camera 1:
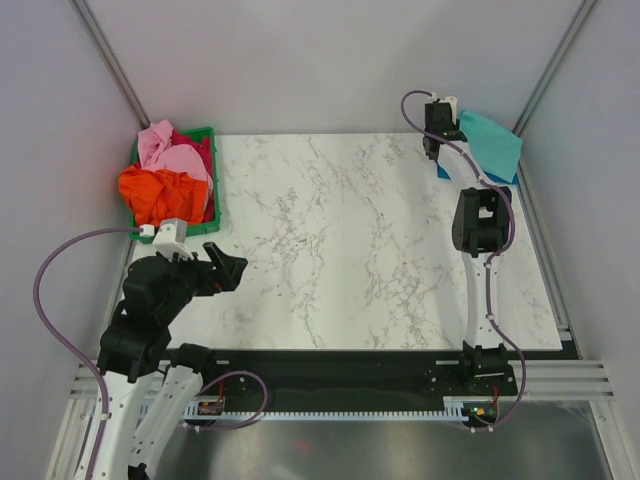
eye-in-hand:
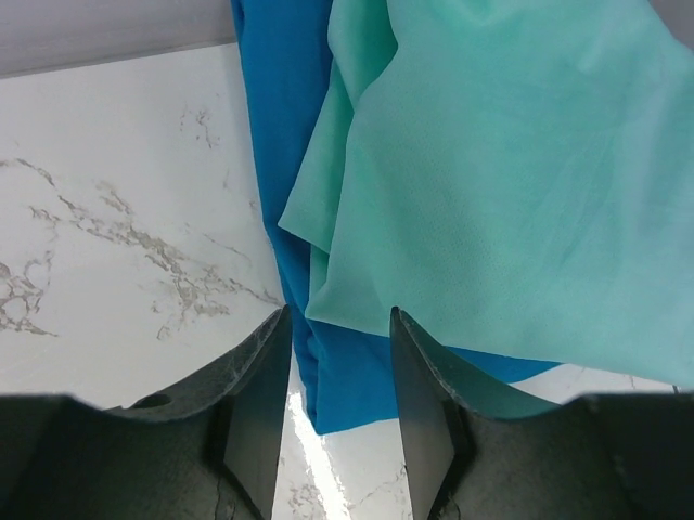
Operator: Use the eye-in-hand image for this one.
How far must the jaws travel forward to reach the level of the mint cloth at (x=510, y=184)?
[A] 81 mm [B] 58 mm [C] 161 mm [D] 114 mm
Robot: B
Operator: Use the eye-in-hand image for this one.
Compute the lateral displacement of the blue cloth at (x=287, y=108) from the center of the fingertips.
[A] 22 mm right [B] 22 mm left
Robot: B
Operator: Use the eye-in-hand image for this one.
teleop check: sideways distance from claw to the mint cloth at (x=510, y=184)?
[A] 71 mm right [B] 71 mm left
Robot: A
